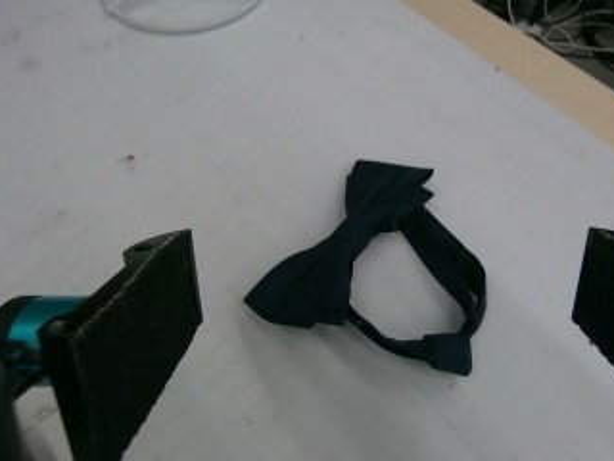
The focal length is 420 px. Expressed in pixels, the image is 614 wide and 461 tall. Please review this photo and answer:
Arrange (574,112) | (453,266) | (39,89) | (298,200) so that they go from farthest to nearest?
(39,89)
(574,112)
(298,200)
(453,266)

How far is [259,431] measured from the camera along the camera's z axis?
189 millimetres

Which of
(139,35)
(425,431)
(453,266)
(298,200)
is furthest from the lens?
(139,35)

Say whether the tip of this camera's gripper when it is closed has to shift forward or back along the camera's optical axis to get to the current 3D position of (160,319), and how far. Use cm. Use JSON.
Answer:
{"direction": "back", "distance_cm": 3.3}

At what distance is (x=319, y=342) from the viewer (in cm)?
20.7

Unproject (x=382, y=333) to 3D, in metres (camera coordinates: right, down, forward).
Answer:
(0.038, 0.051, 0.206)

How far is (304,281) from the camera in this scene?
0.203m

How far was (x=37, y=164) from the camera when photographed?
0.887ft

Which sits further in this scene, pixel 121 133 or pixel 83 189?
pixel 121 133

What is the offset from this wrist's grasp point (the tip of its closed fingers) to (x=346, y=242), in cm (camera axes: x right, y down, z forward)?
(0.2, 0.0, 9.8)

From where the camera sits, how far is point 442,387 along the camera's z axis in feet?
0.632

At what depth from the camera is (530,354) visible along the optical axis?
0.197 meters

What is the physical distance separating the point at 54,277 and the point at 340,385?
0.160 m

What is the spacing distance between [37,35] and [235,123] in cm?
18.2

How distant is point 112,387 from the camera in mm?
66

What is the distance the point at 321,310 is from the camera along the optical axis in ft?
0.617

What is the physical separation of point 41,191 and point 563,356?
303mm

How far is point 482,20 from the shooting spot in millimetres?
341

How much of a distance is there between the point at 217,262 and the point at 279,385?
0.073m

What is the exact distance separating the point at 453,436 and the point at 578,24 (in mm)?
1571

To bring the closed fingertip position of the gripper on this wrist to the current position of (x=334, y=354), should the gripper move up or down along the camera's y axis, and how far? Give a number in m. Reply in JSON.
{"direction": "down", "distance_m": 0.054}

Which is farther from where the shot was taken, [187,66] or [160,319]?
[187,66]

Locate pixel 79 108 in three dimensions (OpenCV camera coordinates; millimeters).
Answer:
(-152, -82, 292)

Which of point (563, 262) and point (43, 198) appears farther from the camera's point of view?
point (43, 198)

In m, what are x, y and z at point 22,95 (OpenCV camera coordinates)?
(-0.194, -0.092, 0.300)

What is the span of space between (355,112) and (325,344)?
0.515ft

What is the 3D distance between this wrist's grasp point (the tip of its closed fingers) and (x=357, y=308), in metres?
0.108
